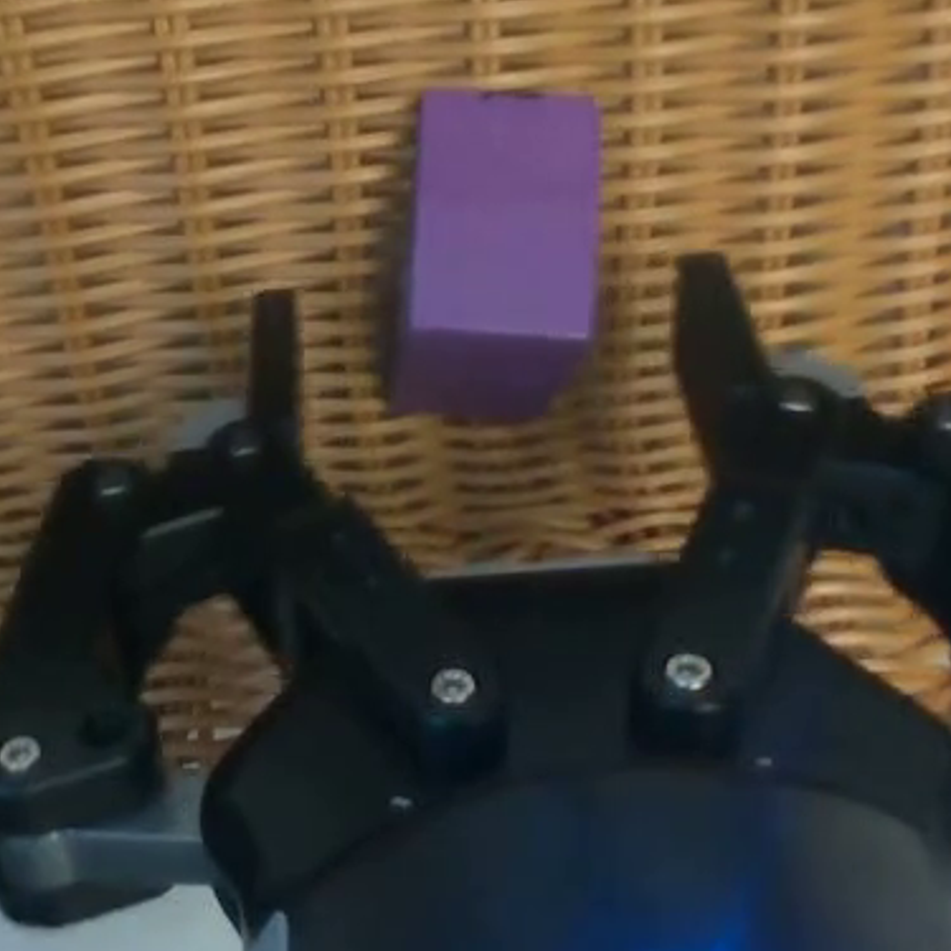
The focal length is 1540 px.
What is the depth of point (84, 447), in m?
0.296
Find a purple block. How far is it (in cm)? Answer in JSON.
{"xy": [498, 249], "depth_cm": 25.4}
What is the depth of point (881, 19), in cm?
25.5
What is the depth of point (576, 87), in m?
0.260
